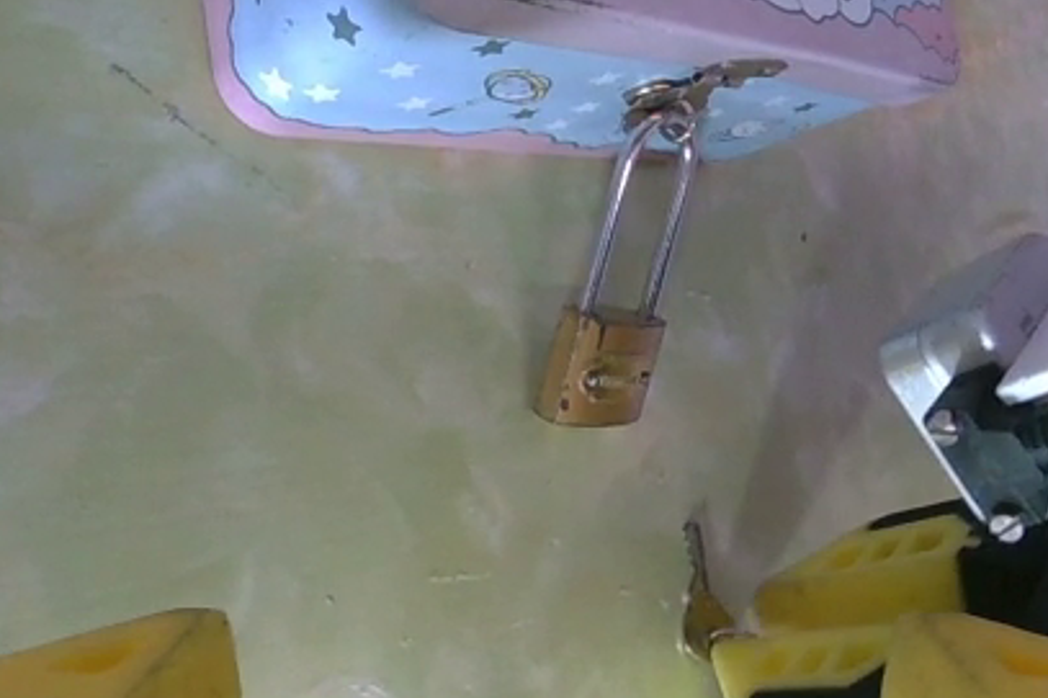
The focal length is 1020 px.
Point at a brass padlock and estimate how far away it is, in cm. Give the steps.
Location: (603, 359)
Opposite edges: (582, 425), (679, 105)
Size in the image = sqrt((679 - 582)^2 + (425 - 105)^2) = 334 px
Real size: about 7.5 cm
Depth = focal length * real size / size in the image = 1020 * 7.5 / 334 = 22.9 cm
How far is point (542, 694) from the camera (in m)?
0.218
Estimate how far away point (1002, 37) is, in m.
0.505
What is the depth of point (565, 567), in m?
0.231
